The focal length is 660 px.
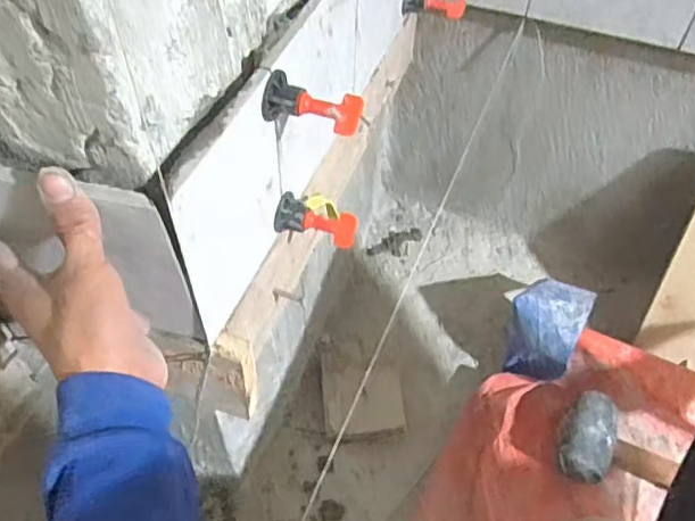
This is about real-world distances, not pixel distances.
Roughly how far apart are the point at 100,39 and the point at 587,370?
697 mm

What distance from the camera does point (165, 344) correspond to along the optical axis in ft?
1.51

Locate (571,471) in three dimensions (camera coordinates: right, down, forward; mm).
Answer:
(247, 233, 743)

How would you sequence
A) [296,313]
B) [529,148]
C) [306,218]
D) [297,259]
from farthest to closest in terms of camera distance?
[529,148], [296,313], [297,259], [306,218]

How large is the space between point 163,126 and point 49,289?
10.5cm

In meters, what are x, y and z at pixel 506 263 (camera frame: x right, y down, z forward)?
(0.228, 0.004, 0.963)

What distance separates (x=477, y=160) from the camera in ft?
2.94

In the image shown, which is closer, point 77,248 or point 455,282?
point 77,248

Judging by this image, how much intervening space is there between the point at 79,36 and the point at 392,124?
0.65 metres

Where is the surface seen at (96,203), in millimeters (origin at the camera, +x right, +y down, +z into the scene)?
(-130, -30, 336)

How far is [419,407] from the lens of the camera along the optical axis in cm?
83.3

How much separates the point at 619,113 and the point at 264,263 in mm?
488

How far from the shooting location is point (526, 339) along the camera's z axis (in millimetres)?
791

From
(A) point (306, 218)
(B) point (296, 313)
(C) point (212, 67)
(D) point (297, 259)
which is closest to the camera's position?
(C) point (212, 67)

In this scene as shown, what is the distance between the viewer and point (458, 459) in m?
0.78

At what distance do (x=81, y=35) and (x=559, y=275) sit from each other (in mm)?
806

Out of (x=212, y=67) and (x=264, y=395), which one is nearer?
(x=212, y=67)

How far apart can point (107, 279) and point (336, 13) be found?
0.27 metres

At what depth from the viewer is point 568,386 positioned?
2.727ft

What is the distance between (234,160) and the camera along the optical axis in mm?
394

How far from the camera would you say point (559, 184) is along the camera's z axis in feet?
2.89

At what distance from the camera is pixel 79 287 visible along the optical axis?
321 mm

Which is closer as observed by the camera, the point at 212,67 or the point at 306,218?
the point at 212,67
